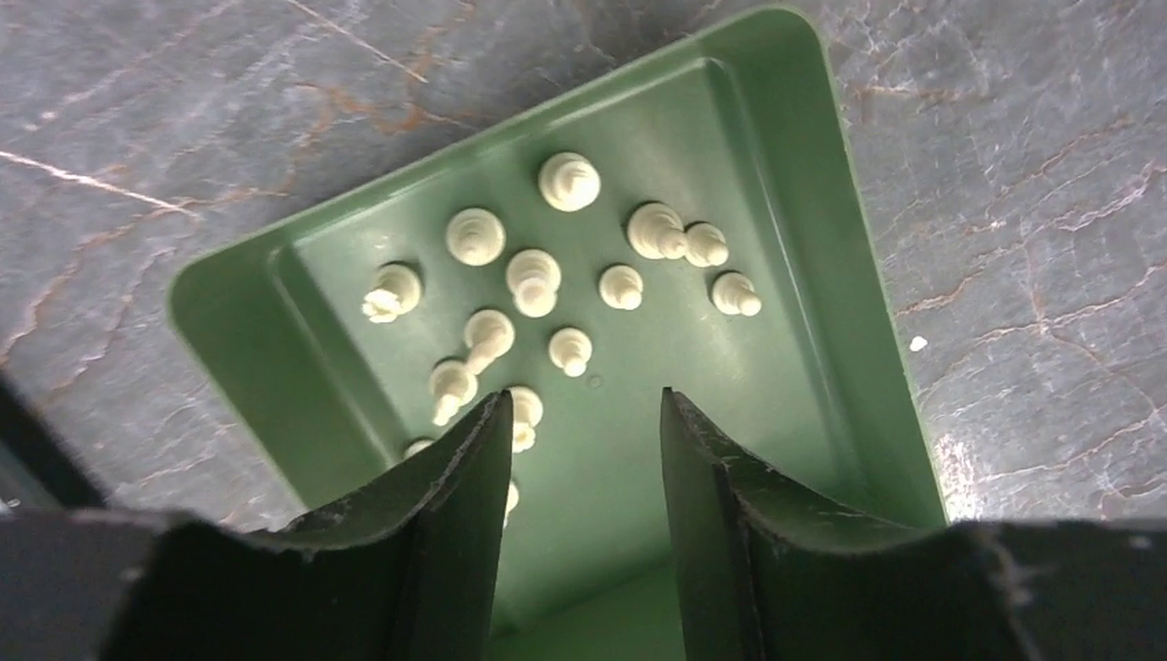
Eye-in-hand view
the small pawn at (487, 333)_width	2 centimetres.
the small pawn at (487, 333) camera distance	21 centimetres.
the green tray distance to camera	21 centimetres.
